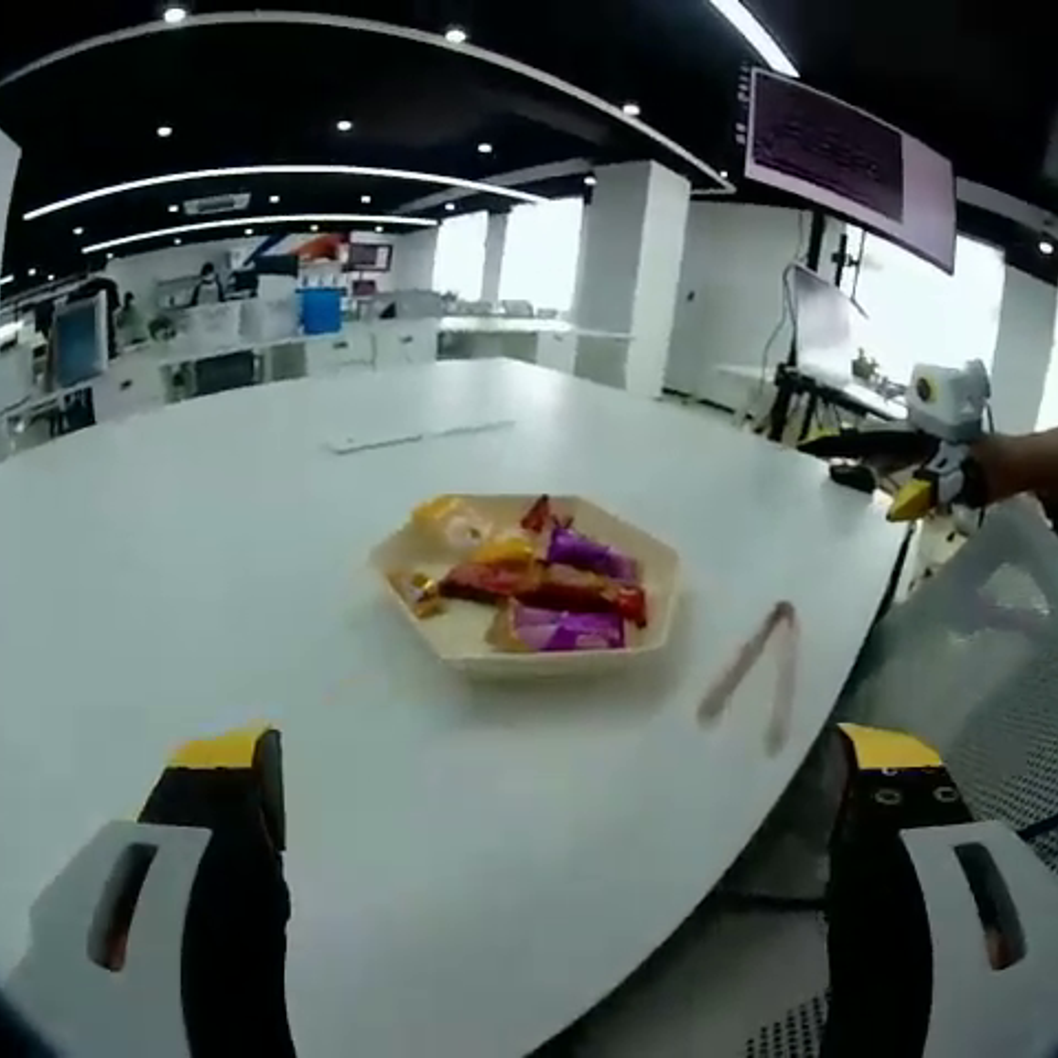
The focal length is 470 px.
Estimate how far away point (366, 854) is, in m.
0.148
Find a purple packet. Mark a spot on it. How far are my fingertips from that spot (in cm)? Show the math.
Where the fingertips would meet: at (542, 714), depth ≈ 12.4 cm
Purple packet: at (569, 549), depth ≈ 31.8 cm
Forward = object depth − fingertip depth = 31.8 − 12.4 = 19.4 cm
Right of the fingertips ≈ 1.5 cm
Down from the fingertips ≈ -4.0 cm
Total distance = √(forward² + right² + down²) = √(19.4² + 1.5² + (-4.0)²) = 19.9 cm
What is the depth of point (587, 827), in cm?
17.5
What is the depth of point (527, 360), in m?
3.237
